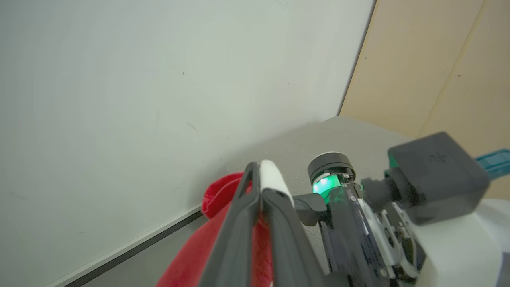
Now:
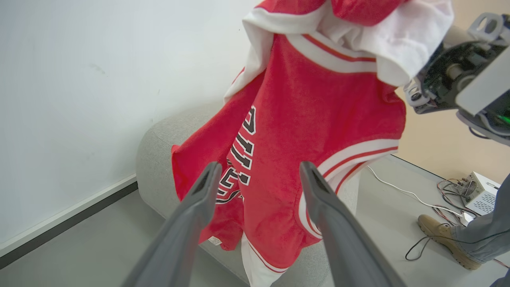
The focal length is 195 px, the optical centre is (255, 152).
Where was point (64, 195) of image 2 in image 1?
[156, 216]
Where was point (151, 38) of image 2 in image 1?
[224, 101]
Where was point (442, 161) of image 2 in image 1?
out of view
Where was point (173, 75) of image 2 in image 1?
[237, 125]
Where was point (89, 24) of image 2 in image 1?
[188, 99]
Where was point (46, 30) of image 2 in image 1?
[164, 106]
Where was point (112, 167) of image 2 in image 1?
[188, 196]
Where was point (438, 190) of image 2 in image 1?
out of view
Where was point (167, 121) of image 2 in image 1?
[233, 162]
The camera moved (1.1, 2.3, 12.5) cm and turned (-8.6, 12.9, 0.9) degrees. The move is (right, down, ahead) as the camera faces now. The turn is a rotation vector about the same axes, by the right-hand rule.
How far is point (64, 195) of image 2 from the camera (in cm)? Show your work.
Match in image 1: (156, 216)
Lens distortion: too large to triangulate
Estimated depth ≈ 50.4 cm
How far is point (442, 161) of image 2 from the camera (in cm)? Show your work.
Match in image 1: out of view, so can't triangulate
Estimated depth ≈ 150.7 cm
